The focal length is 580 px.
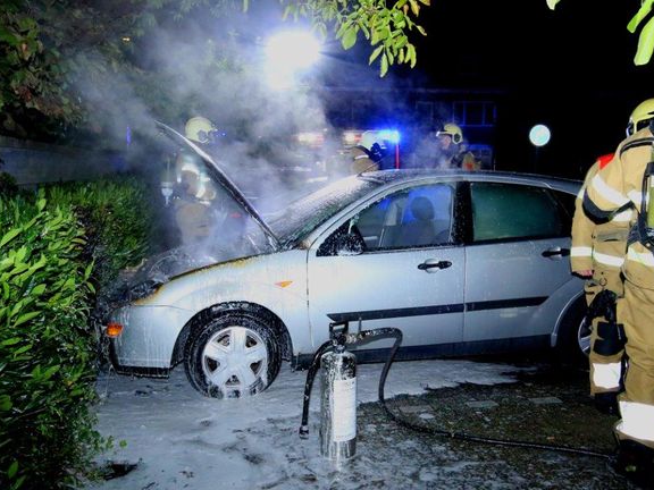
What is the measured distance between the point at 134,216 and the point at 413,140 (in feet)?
99.7

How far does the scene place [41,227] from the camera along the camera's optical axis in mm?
3084

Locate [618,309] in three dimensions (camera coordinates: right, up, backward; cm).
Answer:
(163, -36, -319)

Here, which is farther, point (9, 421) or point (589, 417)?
point (589, 417)

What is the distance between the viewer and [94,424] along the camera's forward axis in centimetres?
374

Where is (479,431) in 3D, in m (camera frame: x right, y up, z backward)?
(0.98, -1.20, -3.72)

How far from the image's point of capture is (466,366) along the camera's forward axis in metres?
4.91

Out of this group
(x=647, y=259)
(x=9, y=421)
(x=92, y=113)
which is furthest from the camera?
(x=92, y=113)

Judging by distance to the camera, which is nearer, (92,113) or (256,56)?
(92,113)

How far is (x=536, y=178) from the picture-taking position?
481 centimetres

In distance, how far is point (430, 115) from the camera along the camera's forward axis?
123 ft

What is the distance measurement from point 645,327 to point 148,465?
282 centimetres

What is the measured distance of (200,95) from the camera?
12917 mm

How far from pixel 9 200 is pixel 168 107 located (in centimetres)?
806

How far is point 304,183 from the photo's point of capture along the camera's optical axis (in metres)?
13.3

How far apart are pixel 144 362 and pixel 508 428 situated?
8.24 ft

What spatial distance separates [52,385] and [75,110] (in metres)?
3.53

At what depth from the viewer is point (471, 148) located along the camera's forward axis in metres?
36.9

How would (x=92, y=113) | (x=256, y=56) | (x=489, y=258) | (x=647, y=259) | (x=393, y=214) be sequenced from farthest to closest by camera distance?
(x=256, y=56), (x=92, y=113), (x=393, y=214), (x=489, y=258), (x=647, y=259)

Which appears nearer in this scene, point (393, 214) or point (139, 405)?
point (139, 405)

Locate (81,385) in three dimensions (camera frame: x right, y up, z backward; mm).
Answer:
(-1244, -711, -3023)

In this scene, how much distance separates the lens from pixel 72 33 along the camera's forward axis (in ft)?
20.6

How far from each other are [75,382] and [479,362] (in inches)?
129
